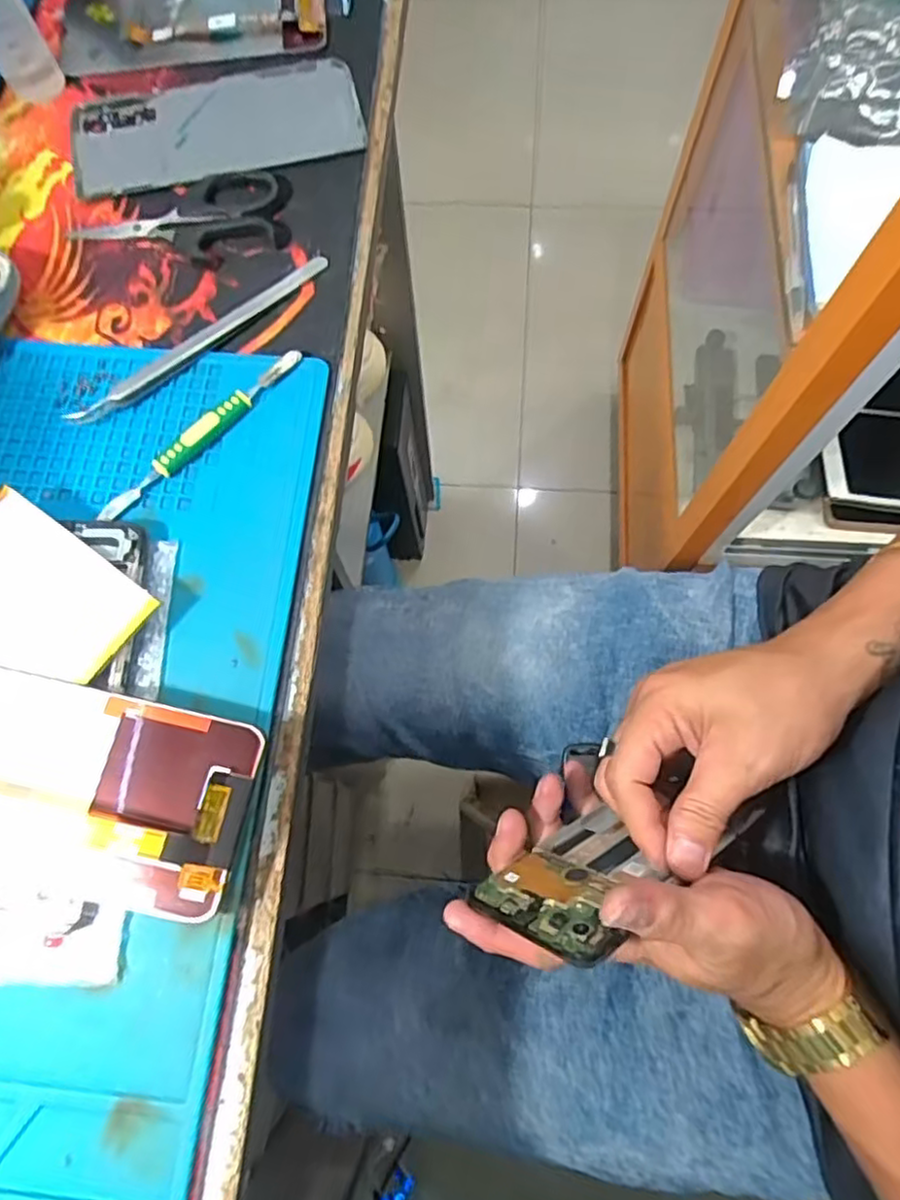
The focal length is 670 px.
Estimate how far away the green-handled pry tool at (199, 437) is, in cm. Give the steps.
Opposite edges: (100, 521), (300, 352)
True size across the view ≈ 12.1 cm
Size in pixels = sqrt((300 - 100)^2 + (521 - 352)^2) = 262 px
Distance from the camera = focal length * true size / size in pixels = 670 * 12.1 / 262 = 30.9 cm
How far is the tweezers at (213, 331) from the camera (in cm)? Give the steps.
Opposite edges: (78, 423), (328, 261)
True size across the view ≈ 14.6 cm
Size in pixels = sqrt((328 - 78)^2 + (423 - 261)^2) = 298 px
Distance from the camera = focal length * true size / size in pixels = 670 * 14.6 / 298 = 32.8 cm
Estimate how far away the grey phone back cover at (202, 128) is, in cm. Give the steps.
Opposite edges: (72, 157), (360, 103)
True size across the view ≈ 16.5 cm
Size in pixels = sqrt((360 - 72)^2 + (157 - 103)^2) = 293 px
Distance from the camera = focal length * true size / size in pixels = 670 * 16.5 / 293 = 37.7 cm
